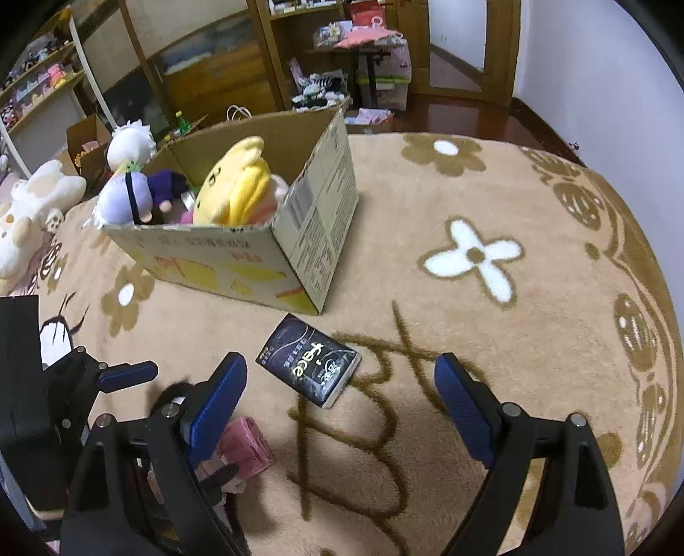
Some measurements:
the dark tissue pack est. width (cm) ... 4.5
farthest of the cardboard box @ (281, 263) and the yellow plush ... yellow plush
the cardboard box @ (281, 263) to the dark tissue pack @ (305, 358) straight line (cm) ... 7.0
